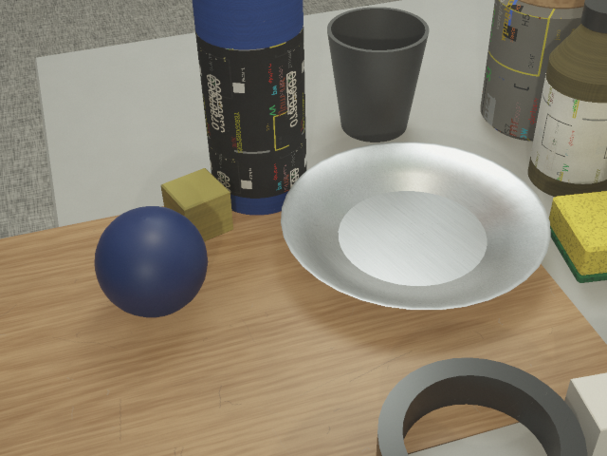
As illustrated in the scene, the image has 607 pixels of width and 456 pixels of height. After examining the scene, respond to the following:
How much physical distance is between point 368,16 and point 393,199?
0.160m

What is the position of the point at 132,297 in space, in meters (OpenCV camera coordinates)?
(-0.097, 0.040, 0.460)

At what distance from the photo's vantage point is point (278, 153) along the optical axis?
1.786 ft

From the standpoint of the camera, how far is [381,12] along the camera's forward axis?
2.098ft

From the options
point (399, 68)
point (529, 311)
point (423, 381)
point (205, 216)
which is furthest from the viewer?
point (399, 68)

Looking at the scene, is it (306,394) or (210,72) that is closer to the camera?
(306,394)

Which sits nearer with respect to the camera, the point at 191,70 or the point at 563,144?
the point at 563,144

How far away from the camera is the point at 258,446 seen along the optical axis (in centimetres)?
42.3

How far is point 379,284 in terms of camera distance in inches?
19.87

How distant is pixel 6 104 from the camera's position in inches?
84.69

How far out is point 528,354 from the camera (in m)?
0.468

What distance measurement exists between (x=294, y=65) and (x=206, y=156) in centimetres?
14.6

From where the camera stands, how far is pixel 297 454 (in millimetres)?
419

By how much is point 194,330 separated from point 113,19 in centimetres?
223.5

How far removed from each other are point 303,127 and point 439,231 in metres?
0.116

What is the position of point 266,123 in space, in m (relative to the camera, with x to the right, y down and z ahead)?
(-0.024, -0.067, 0.527)

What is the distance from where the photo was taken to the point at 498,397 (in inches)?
16.99
